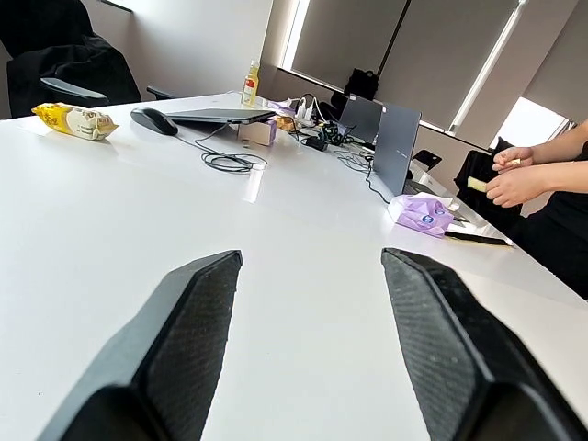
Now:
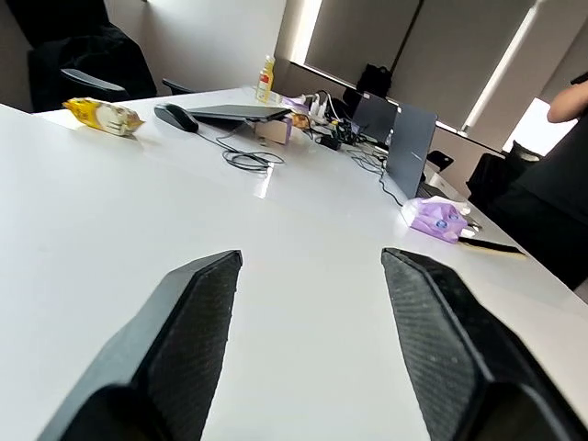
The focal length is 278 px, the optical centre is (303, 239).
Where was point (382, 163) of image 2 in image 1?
[369, 162]
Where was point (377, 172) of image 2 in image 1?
[364, 171]
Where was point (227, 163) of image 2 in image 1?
[206, 165]
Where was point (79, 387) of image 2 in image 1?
on the gripper
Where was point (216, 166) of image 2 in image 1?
[195, 169]
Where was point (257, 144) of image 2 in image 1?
[240, 146]
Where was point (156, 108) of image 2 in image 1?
[133, 113]
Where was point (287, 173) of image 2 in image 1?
[271, 174]
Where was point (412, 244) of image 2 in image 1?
[402, 241]
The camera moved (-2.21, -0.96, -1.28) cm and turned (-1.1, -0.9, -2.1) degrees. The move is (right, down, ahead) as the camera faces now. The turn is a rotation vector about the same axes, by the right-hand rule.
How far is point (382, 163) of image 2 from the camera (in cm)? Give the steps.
In image 1: (369, 162)
Lens distortion: small
Without the rotation = (369, 162) rotated by (1.1, 0.9, 2.1) degrees = (377, 158)
Parallax in x = 377 - 382 = -5 px, too small to triangulate
Depth by eye: about 114.2 cm
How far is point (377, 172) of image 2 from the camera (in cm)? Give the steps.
In image 1: (364, 171)
Lens distortion: small
Without the rotation = (364, 171) rotated by (1.1, 0.9, 2.1) degrees = (371, 167)
Parallax in x = 371 - 377 = -6 px, too small to triangulate
Depth by eye: about 98.5 cm
